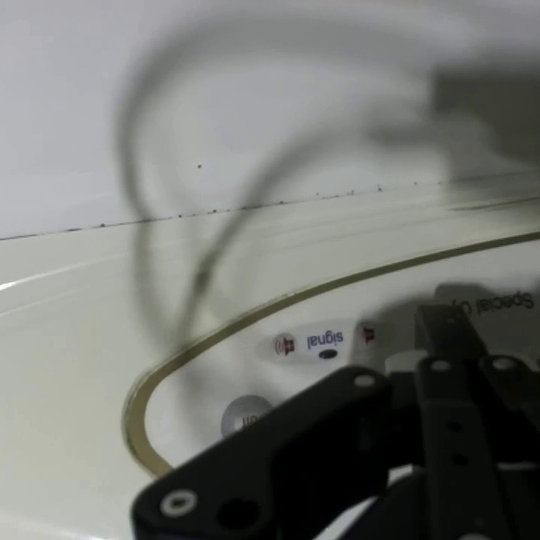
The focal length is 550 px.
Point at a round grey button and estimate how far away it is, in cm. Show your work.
Location: (243, 406)
Endpoints: (221, 423), (265, 399)
Size in the image = √((265 − 221)² + (423 − 399)²) = 50 px
True size ≈ 1.6 cm
Depth = focal length × true size ÷ size in the image = 550 × 1.6 ÷ 50 = 17.6 cm
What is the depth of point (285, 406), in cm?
11.0
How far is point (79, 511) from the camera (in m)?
0.173
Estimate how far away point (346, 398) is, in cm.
11.2
